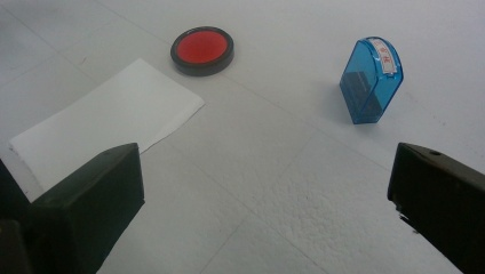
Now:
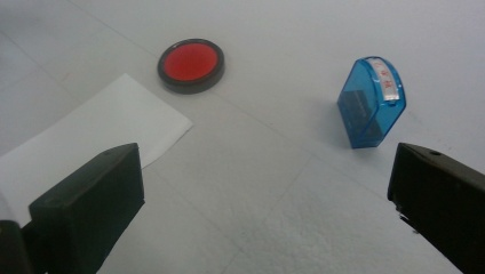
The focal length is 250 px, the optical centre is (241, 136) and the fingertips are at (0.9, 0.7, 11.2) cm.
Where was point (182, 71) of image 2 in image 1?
[194, 55]
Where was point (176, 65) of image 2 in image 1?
[188, 50]
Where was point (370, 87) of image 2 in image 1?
[371, 65]
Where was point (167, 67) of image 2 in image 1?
[180, 52]
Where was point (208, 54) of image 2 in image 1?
[219, 40]
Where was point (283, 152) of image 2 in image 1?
[289, 127]
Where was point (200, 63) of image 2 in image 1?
[211, 48]
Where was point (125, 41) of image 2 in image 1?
[139, 29]
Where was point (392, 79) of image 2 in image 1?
[391, 55]
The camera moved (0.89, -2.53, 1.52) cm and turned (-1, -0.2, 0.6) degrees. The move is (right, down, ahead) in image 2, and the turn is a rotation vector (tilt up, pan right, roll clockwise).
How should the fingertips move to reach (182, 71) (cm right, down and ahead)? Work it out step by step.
Match in image 1: (194, 55)
Lens distortion: small
Without the rotation = (194, 55) rotated by (1, 0.2, -0.6) degrees = (194, 51)
Shift in y = 51 - 71 = -20 px
Pixels from centre = 51 - 136 = -85 px
Depth = (focal length × move down - pixels from centre × move ahead) / shift = (250 × (-2.53) - (-85) × 1.52) / (-20) = (-632.5 - (-129.2)) / (-20) = -503.3 / (-20) = 25.2 cm
Right of the camera = (x - centre x) × depth / focal length = (182 - 241) × 25.2 / 250 = -5.9 cm
Down from the camera = (y - centre y) × depth / focal length = (71 - 136) × 25.2 / 250 = -6.6 cm
Offset = (right, down, depth) - fingertips = (-5.9, -6.6, 25.2) - (0.9, 0.7, 11.2) = (-6.8, -7.3, 14.0) cm
Between the fingers? no
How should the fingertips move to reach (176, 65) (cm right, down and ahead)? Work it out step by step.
Match in image 1: (188, 50)
Lens distortion: small
Without the rotation = (188, 50) rotated by (1, 0.2, -0.6) degrees = (188, 46)
Shift in y = 46 - 65 = -19 px
Pixels from centre = 46 - 136 = -90 px
Depth = (focal length × move down - pixels from centre × move ahead) / shift = (250 × (-2.53) - (-90) × 1.52) / (-19) = (-632.5 - (-136.8)) / (-19) = -495.7 / (-19) = 26.1 cm
Right of the camera = (x - centre x) × depth / focal length = (176 - 241) × 26.1 / 250 = -6.8 cm
Down from the camera = (y - centre y) × depth / focal length = (65 - 136) × 26.1 / 250 = -7.4 cm
Offset = (right, down, depth) - fingertips = (-6.8, -7.4, 26.1) - (0.9, 0.7, 11.2) = (-7.7, -8.1, 14.9) cm
Between the fingers? no
